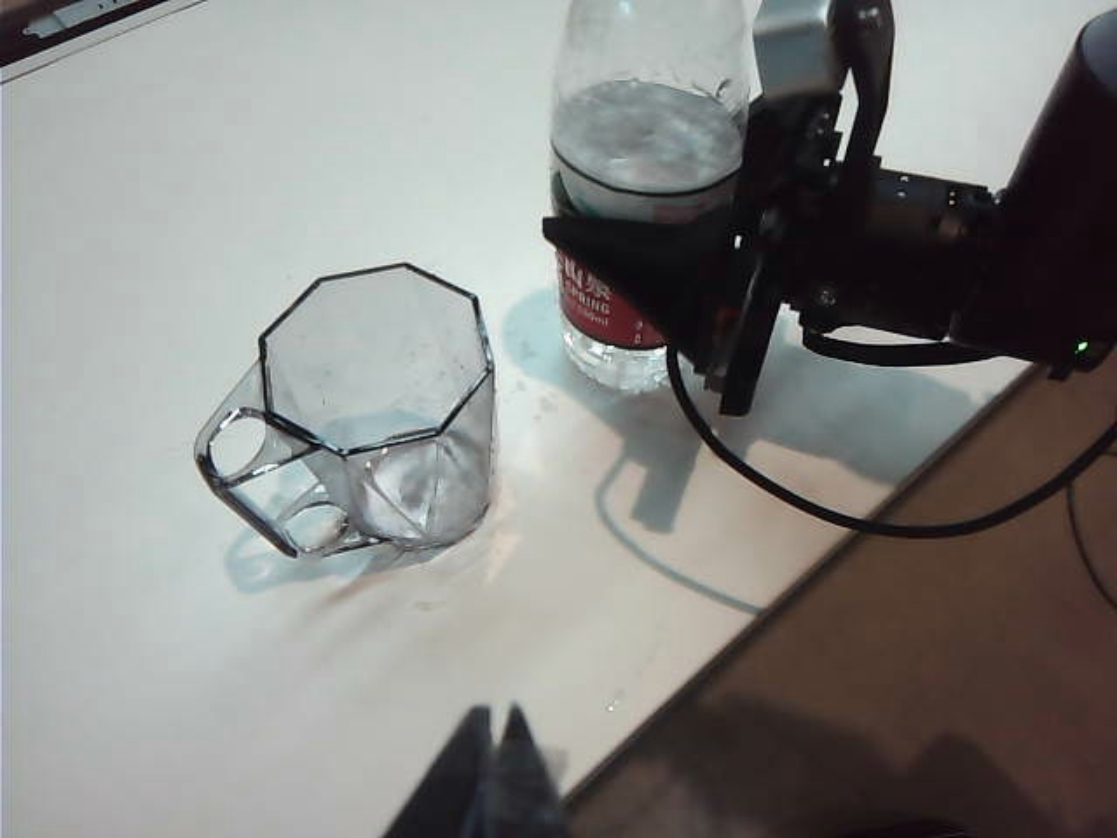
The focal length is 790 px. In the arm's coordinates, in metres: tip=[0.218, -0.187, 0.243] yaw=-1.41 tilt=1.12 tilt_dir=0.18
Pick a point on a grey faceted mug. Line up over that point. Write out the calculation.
Grey faceted mug: at (355, 402)
Where the gripper would land: below the picture
Offset right in the picture ≈ -0.096 m
Offset up in the picture ≈ 0.183 m
Picture right, in the arm's axes = (cos(yaw), sin(yaw)) = (cos(-1.41), sin(-1.41)) = (0.160, -0.987)
Picture up, in the arm's axes = (-sin(yaw), cos(yaw)) = (0.987, 0.160)
Move = offset right · picture right + offset up · picture up = -0.096 · (0.160, -0.987) + 0.183 · (0.987, 0.160) = (0.165, 0.124) m
New position = tip + move = (0.218, -0.187) + (0.165, 0.124) = (0.383, -0.063) m
Distance to move = √(0.165² + 0.124²) = 0.206 m
Lined up before moving (within 0.02 m)? 0.206 ≥ 0.02, so no
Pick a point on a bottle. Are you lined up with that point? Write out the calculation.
Bottle: at (650, 103)
Where the gripper would land: below the picture
Offset right in the picture ≈ 0.029 m
Offset up in the picture ≈ 0.216 m
Picture right, in the arm's axes = (cos(yaw), sin(yaw)) = (cos(-1.41), sin(-1.41)) = (0.160, -0.987)
Picture up, in the arm's axes = (-sin(yaw), cos(yaw)) = (0.987, 0.160)
Move = offset right · picture right + offset up · picture up = 0.029 · (0.160, -0.987) + 0.216 · (0.987, 0.160) = (0.218, 0.006) m
New position = tip + move = (0.218, -0.187) + (0.218, 0.006) = (0.436, -0.181) m
Distance to move = √(0.218² + 0.006²) = 0.218 m
Lined up (within 0.02 m)? 0.218 ≥ 0.02, so no
